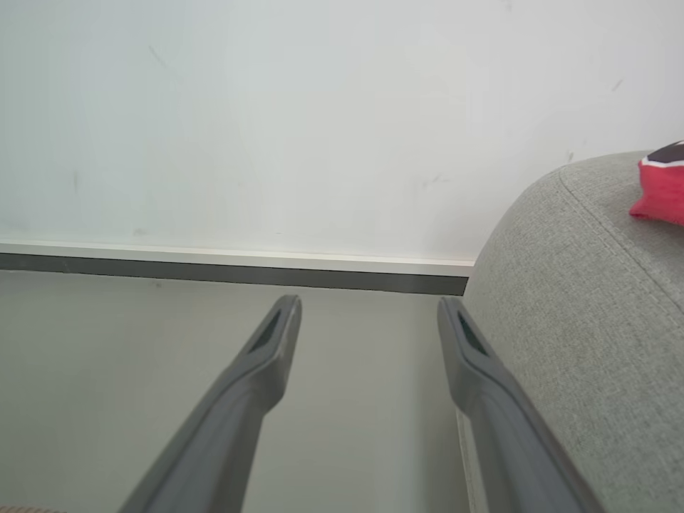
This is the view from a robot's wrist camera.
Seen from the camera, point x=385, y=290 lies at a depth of 62.4 cm.
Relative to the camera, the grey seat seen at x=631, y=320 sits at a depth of 12.8 cm.
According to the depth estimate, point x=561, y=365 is 14.9 cm from the camera.
